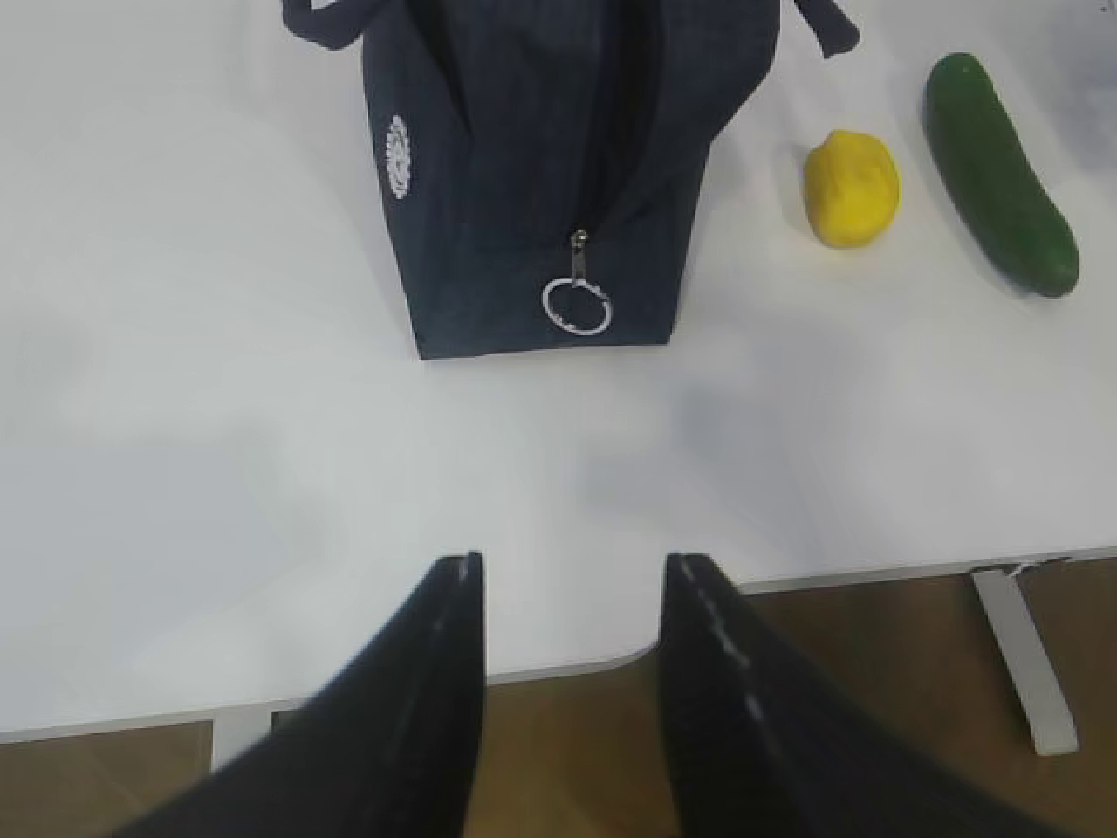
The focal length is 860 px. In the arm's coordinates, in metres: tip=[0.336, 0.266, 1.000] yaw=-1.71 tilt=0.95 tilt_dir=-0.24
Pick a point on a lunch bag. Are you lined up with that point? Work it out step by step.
Lunch bag: pixel (541, 168)
Where the gripper would land, going straight down: (471, 830)
Error right in the image: about 0.003 m
Error up in the image: about 0.201 m
Image right, in the arm's axes = (cos(yaw), sin(yaw)) = (cos(-1.71), sin(-1.71)) = (-0.139, -0.990)
Image up, in the arm's axes = (-sin(yaw), cos(yaw)) = (0.990, -0.139)
Move = error right * image right + error up * image up = 0.003 * (-0.139, -0.990) + 0.201 * (0.990, -0.139) = (0.199, -0.031) m
Goal = tip + move = (0.336, 0.266) + (0.199, -0.031) = (0.535, 0.235) m
Length of the move = sqrt(0.199^2 + (-0.031)^2) = 0.201 m
Lined up (within 0.02 m)? 0.201 >= 0.02, so no
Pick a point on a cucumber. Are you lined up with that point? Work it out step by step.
Cucumber: pixel (999, 171)
Where the gripper would land, going straight down: (471, 830)
Error right in the image: about 0.251 m
Error up in the image: about 0.311 m
Image right, in the arm's axes = (cos(yaw), sin(yaw)) = (cos(-1.71), sin(-1.71)) = (-0.139, -0.990)
Image up, in the arm's axes = (-sin(yaw), cos(yaw)) = (0.990, -0.139)
Move = error right * image right + error up * image up = 0.251 * (-0.139, -0.990) + 0.311 * (0.990, -0.139) = (0.273, -0.292) m
Goal = tip + move = (0.336, 0.266) + (0.273, -0.292) = (0.609, -0.026) m
Length of the move = sqrt(0.273^2 + (-0.292)^2) = 0.400 m
Lined up (within 0.02 m)? 0.400 >= 0.02, so no
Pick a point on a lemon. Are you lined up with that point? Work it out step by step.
Lemon: pixel (850, 185)
Where the gripper would land, going straight down: (471, 830)
Error right in the image: about 0.173 m
Error up in the image: about 0.300 m
Image right, in the arm's axes = (cos(yaw), sin(yaw)) = (cos(-1.71), sin(-1.71)) = (-0.139, -0.990)
Image up, in the arm's axes = (-sin(yaw), cos(yaw)) = (0.990, -0.139)
Move = error right * image right + error up * image up = 0.173 * (-0.139, -0.990) + 0.300 * (0.990, -0.139) = (0.273, -0.213) m
Goal = tip + move = (0.336, 0.266) + (0.273, -0.213) = (0.609, 0.053) m
Length of the move = sqrt(0.273^2 + (-0.213)^2) = 0.346 m
Lined up (within 0.02 m)? 0.346 >= 0.02, so no
